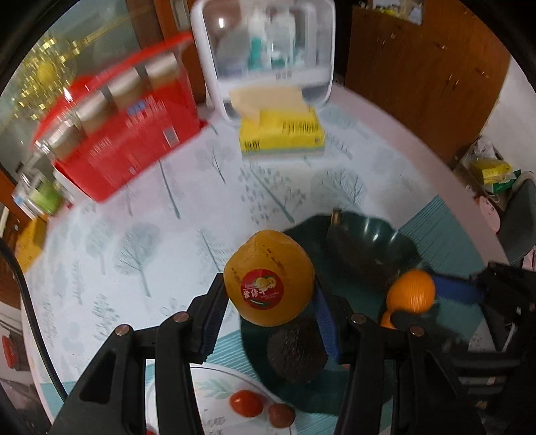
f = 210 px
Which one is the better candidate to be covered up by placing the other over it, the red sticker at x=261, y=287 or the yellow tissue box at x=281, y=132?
the red sticker
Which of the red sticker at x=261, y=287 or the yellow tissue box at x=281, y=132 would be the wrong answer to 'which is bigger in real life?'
the red sticker
